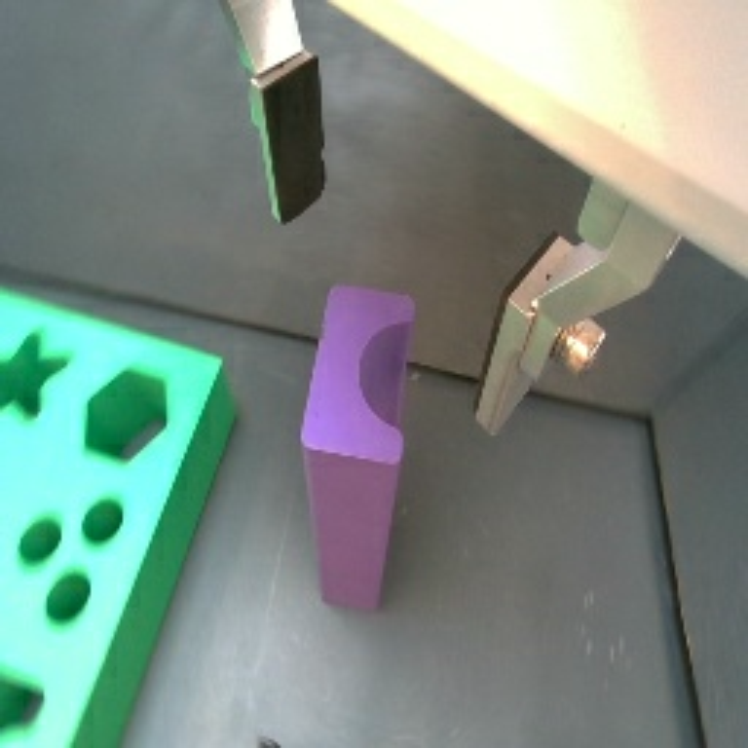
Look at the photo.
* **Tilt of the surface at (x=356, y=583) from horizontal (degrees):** 89
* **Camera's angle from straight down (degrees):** 36
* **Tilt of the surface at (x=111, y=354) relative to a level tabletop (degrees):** 0
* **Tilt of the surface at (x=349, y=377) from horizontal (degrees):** 3
